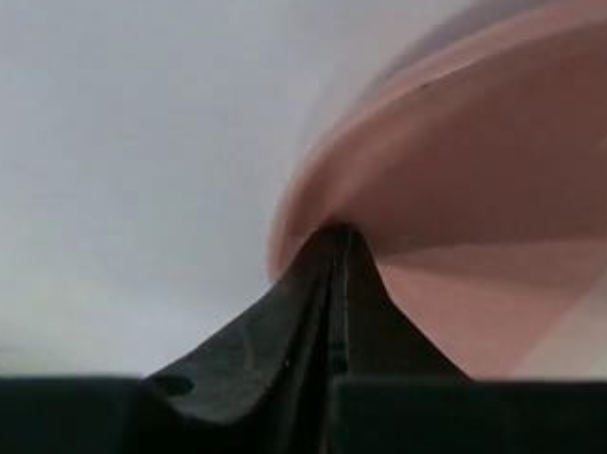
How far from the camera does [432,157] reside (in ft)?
0.417

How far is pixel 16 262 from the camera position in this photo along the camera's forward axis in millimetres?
257

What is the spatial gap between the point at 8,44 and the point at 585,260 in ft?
0.400

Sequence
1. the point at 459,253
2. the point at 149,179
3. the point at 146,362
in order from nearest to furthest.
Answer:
the point at 459,253 < the point at 149,179 < the point at 146,362

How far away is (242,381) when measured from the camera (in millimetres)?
78

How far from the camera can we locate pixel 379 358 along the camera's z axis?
84 millimetres

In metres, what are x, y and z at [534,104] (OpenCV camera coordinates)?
(0.035, -0.019, 0.109)

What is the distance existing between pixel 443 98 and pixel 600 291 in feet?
0.187

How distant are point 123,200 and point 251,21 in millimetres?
84

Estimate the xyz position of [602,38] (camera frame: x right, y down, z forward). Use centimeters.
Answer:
(4.0, -2.5, 9.5)

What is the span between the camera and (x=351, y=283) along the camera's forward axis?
112 mm

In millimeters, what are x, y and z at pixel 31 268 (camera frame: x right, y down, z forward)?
(-90, 13, 256)

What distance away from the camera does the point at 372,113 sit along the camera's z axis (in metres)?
0.125

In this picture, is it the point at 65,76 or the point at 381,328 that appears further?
the point at 65,76

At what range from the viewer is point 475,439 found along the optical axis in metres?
0.032

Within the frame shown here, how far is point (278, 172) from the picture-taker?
0.503ft

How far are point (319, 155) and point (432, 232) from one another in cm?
2.7

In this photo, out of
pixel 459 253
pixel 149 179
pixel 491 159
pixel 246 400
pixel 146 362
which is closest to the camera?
pixel 246 400

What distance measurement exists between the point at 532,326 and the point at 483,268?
0.023m

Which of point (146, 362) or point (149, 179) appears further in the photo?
point (146, 362)

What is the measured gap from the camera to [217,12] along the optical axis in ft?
0.396

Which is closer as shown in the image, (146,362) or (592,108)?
(592,108)

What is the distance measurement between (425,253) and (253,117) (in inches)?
1.75
